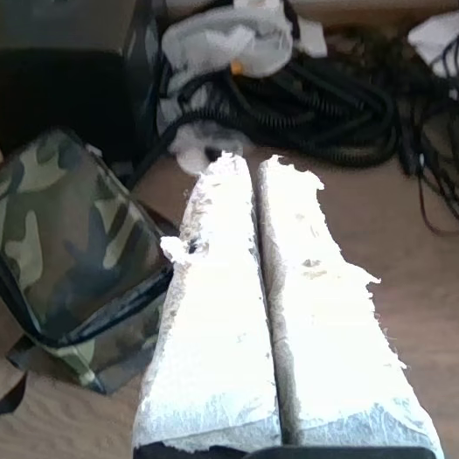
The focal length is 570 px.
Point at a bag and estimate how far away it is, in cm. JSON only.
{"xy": [74, 267], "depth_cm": 69.1}
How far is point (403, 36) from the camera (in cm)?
116.6
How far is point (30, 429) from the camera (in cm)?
73.5
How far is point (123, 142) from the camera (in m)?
0.961
